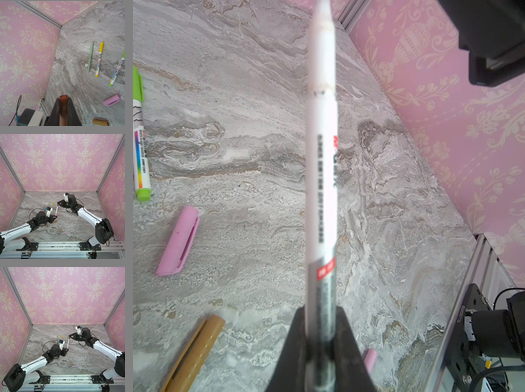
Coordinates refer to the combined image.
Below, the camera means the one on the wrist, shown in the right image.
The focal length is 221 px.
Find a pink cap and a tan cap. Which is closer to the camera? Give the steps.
Pink cap: at (179, 243), depth ≈ 19.0 cm
Tan cap: at (195, 353), depth ≈ 16.7 cm
Comparison: 16.7 < 19.0
Answer: tan cap
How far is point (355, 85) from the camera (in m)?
0.54
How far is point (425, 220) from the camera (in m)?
0.47
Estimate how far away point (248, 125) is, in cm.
29.9
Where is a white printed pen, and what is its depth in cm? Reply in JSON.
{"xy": [321, 176], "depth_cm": 6.8}
